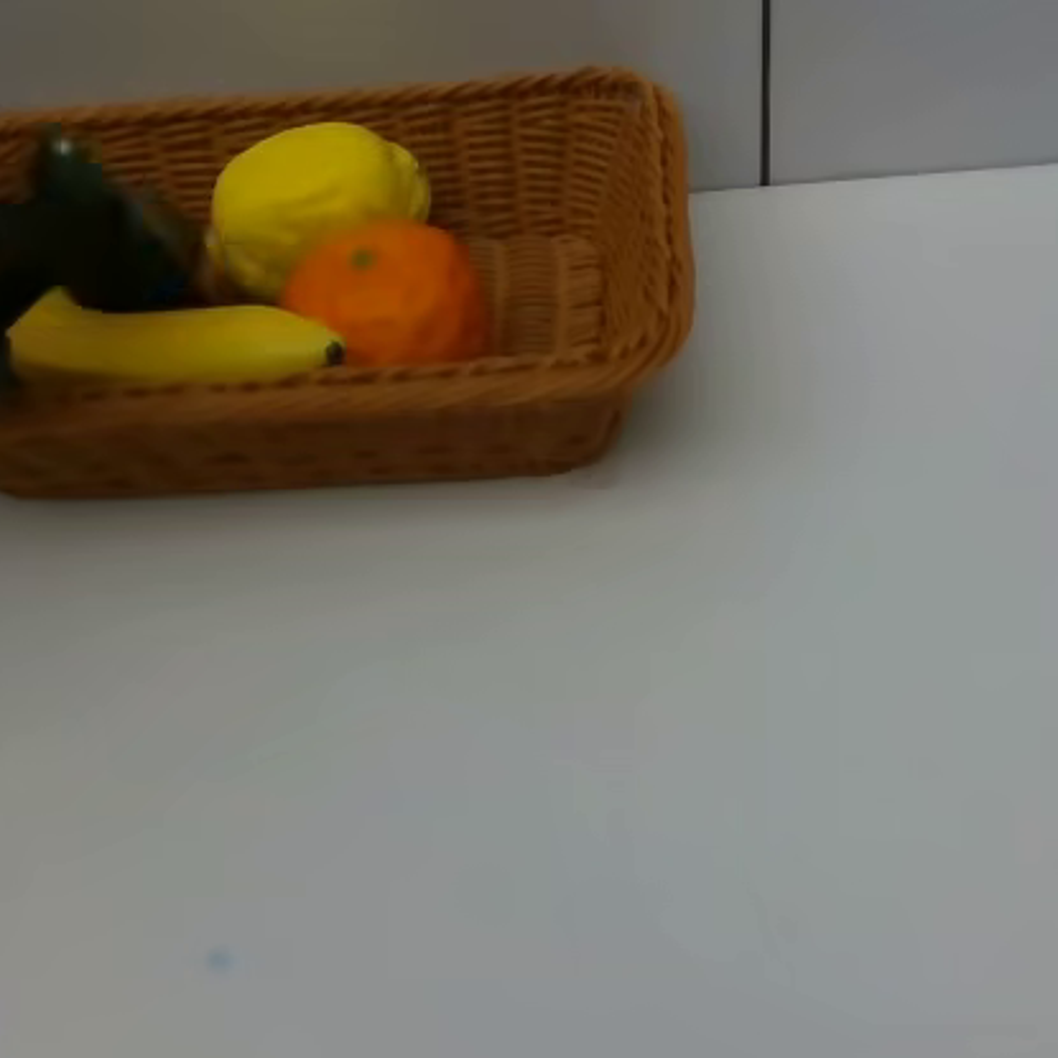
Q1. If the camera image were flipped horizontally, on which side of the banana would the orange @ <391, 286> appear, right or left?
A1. Left.

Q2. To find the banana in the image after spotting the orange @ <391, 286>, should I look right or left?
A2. Left.

